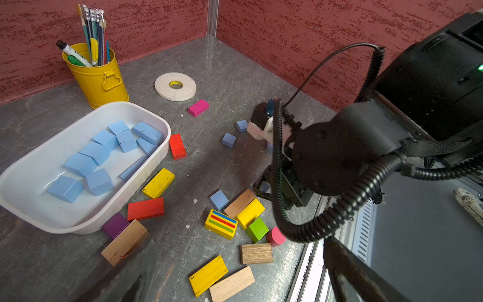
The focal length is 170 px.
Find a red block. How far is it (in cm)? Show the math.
Location: (148, 209)
Opposite edges: (143, 200), (147, 218)
Size in pixels = √((147 − 143)² + (218 − 200)²) = 18 px
Physical size ≈ 3.2 cm
Depth = focal length × physical size / size in pixels = 170 × 3.2 / 18 = 30.2 cm
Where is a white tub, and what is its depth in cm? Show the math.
Location: (57, 216)
Opposite edges: (61, 131), (116, 212)
Size in pixels = √((116 − 61)² + (212 − 131)²) = 98 px
Physical size ≈ 17.5 cm
Depth = focal length × physical size / size in pixels = 170 × 17.5 / 98 = 30.4 cm
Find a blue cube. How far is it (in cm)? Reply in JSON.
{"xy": [66, 189], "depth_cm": 29.0}
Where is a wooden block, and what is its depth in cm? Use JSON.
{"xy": [134, 234], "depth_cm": 27.8}
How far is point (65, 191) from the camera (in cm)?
28.8
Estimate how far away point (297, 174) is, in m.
0.160
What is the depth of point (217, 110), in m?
0.529
